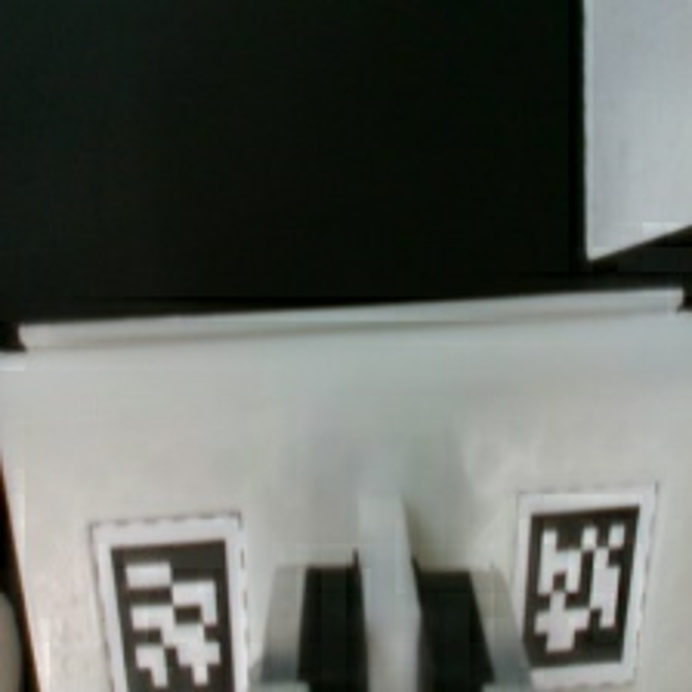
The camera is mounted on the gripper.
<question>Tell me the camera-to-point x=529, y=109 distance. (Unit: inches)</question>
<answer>about 5 in</answer>
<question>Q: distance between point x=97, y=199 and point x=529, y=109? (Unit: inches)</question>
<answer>about 4 in</answer>
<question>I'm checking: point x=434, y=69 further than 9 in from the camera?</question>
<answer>no</answer>
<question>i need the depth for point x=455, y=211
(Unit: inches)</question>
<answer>about 5 in</answer>
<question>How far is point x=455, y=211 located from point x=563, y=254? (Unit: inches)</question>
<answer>about 1 in</answer>
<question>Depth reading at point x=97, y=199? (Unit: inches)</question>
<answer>about 5 in</answer>
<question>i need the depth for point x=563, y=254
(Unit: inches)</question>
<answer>about 5 in</answer>
